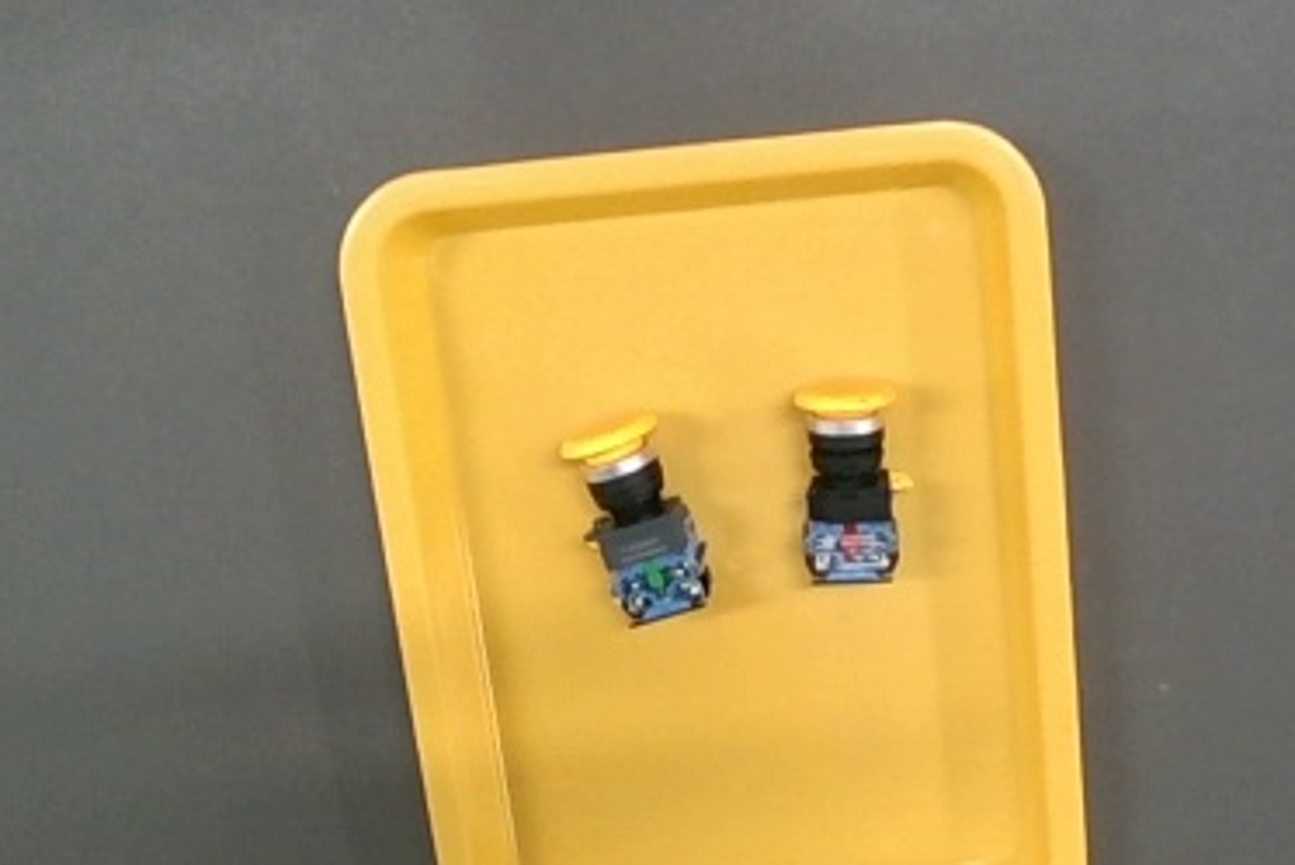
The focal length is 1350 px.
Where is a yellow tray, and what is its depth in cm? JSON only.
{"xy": [789, 772], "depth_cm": 57.2}
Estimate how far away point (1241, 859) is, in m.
0.576
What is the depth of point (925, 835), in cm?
57.6
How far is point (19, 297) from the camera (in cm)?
54.2
